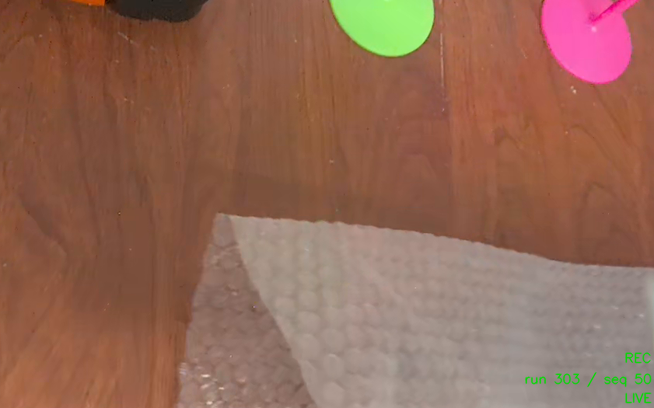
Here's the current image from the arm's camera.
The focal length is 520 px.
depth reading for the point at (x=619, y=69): 17.4in
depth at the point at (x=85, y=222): 9.9in
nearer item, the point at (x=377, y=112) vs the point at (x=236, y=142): the point at (x=236, y=142)
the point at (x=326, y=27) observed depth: 13.8in
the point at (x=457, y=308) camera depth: 12.8in
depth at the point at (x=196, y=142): 11.4in
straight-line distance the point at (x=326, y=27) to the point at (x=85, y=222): 7.5in
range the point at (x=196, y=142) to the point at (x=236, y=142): 0.9in
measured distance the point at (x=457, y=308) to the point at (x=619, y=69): 8.8in
